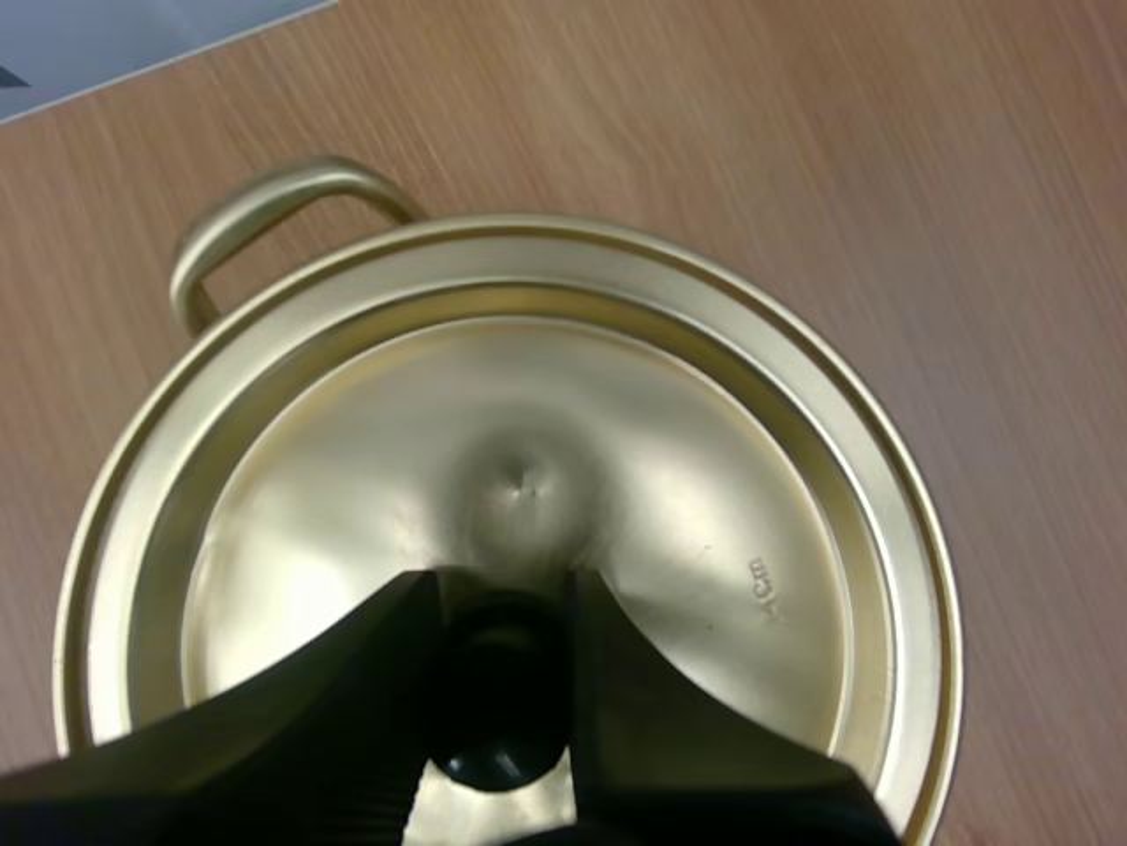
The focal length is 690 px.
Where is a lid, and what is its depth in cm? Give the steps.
Position in the image: (518, 397)
Endpoints: (108, 462), (945, 552)
Span in pixels = √((945 - 108)² + (552 - 462)²) = 842 px
Physical span ≈ 17.1 cm
Depth = focal length × physical span / span in pixels = 690 × 17.1 / 842 = 14.0 cm
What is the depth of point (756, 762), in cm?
5.9
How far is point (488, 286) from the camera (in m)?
0.141
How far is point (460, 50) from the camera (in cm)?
25.3
